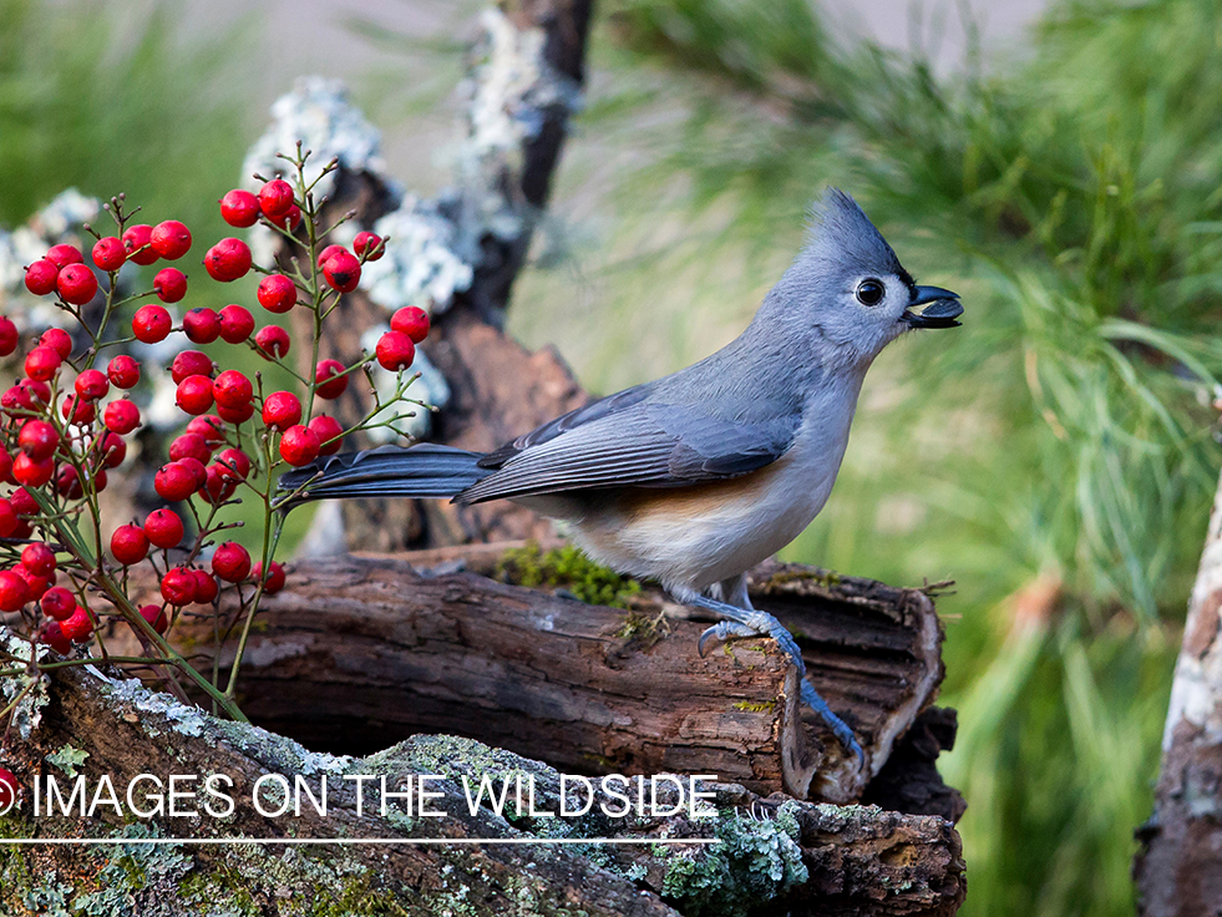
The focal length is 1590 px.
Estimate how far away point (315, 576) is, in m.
0.35
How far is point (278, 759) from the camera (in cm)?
26.1
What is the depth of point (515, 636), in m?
0.33
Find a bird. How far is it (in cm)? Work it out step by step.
Pixel: (698, 440)
Endpoints: (294, 501), (962, 310)
Span in the image = √((962 - 294)² + (501 - 310)²) = 695 px
Physical span ≈ 14.5 cm
Distance from the camera = focal length · physical span / span in the image = 1590 · 14.5 / 695 = 33.2 cm
